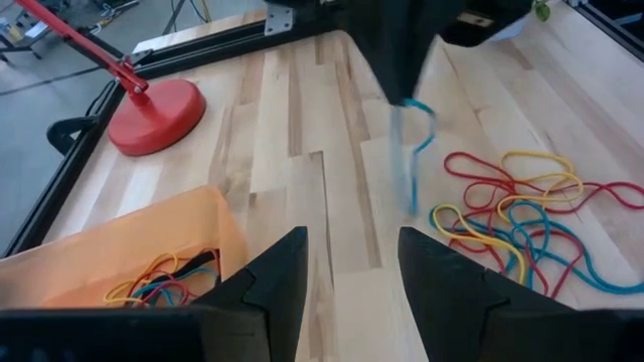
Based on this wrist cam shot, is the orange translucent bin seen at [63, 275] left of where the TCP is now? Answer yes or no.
Yes
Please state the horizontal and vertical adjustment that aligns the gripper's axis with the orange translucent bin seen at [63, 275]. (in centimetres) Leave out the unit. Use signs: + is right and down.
[-27.1, 14.0]
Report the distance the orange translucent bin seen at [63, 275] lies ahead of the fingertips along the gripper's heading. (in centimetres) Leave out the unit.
17.4
